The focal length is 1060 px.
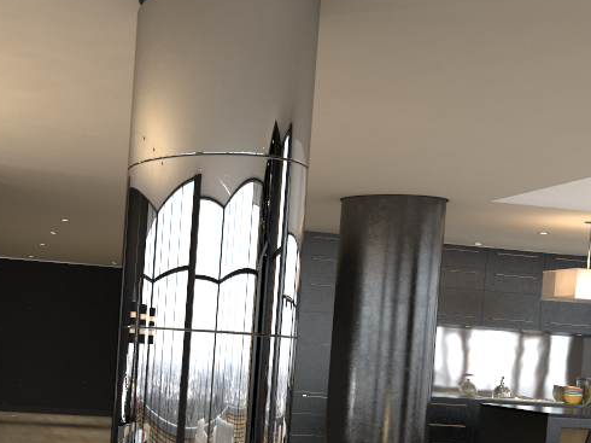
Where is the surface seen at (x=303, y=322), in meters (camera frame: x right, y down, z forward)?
(0.09, 1.09, 11.57)

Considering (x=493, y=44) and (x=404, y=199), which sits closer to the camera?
(x=493, y=44)

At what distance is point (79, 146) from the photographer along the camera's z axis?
24.2 ft

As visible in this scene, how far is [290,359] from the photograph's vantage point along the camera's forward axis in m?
3.68

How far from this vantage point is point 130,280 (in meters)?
3.85

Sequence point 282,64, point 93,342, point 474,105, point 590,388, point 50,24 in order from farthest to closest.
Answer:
point 93,342 → point 590,388 → point 474,105 → point 50,24 → point 282,64

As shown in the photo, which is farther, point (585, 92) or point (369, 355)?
point (369, 355)

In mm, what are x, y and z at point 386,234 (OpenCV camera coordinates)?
(724, 118, 8781)

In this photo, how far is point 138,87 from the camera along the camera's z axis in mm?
3991

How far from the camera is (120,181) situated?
29.1 feet

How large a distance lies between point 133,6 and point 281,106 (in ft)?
3.21

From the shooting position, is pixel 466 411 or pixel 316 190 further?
pixel 466 411

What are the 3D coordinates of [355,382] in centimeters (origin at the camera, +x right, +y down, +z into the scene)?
(49, 131, 872)

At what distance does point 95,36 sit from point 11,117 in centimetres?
198

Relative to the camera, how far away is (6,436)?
14004mm

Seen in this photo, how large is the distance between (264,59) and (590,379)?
10477 mm

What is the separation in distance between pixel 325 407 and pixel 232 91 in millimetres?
8300

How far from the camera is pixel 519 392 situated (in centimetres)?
1303

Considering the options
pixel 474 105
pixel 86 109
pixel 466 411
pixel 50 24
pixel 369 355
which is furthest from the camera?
pixel 466 411

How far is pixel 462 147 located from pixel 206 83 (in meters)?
3.37

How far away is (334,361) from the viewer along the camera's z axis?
8926 millimetres

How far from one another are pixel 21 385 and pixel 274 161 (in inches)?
626

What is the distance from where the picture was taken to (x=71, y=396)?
18.7 metres
